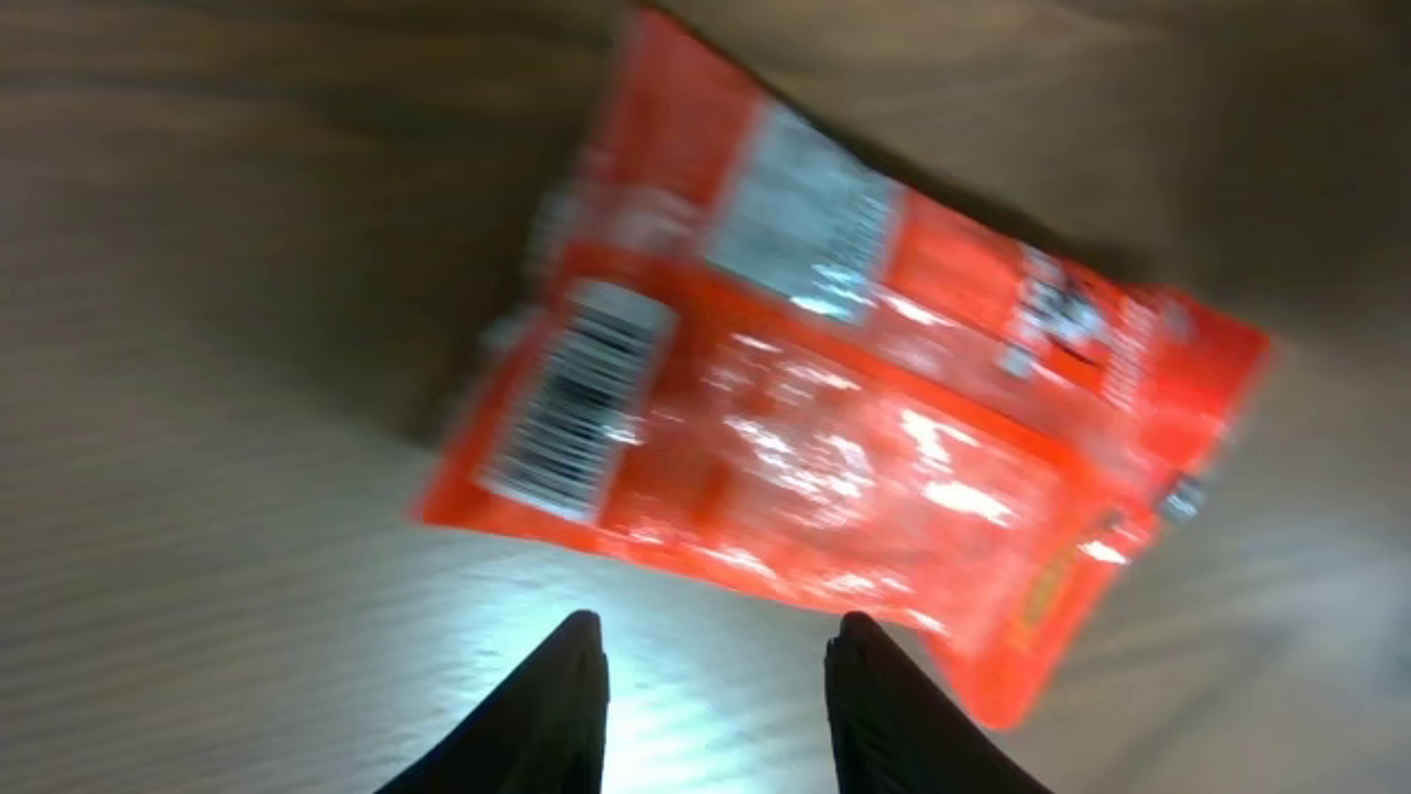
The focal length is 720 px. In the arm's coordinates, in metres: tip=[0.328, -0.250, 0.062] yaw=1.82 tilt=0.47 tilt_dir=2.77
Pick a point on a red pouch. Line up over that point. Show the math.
Red pouch: at (834, 409)
Spot straight below the gripper: (643, 559)
Error right in the picture ≈ 0.033 m
Error up in the picture ≈ 0.029 m
Picture right, in the arm's axes = (cos(yaw), sin(yaw)) = (cos(1.82), sin(1.82)) = (-0.247, 0.969)
Picture up, in the arm's axes = (-sin(yaw), cos(yaw)) = (-0.969, -0.247)
Move = error right * picture right + error up * picture up = 0.033 * (-0.247, 0.969) + 0.029 * (-0.969, -0.247) = (-0.036, 0.025) m
New position = tip + move = (0.328, -0.250) + (-0.036, 0.025) = (0.292, -0.225) m
Length of the move = sqrt((-0.036)^2 + 0.025^2) = 0.044 m
Already lined up (within 0.02 m)? 0.044 >= 0.02, so no
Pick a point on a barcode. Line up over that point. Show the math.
Barcode: at (556, 459)
Spot straight below the gripper: (643, 559)
Error right in the picture ≈ -0.016 m
Error up in the picture ≈ 0.019 m
Picture right, in the arm's axes = (cos(yaw), sin(yaw)) = (cos(1.82), sin(1.82)) = (-0.247, 0.969)
Picture up, in the arm's axes = (-sin(yaw), cos(yaw)) = (-0.969, -0.247)
Move = error right * picture right + error up * picture up = -0.016 * (-0.247, 0.969) + 0.019 * (-0.969, -0.247) = (-0.014, -0.020) m
New position = tip + move = (0.328, -0.250) + (-0.014, -0.020) = (0.314, -0.270) m
Length of the move = sqrt((-0.014)^2 + (-0.020)^2) = 0.024 m
Already lined up (within 0.02 m)? 0.024 >= 0.02, so no
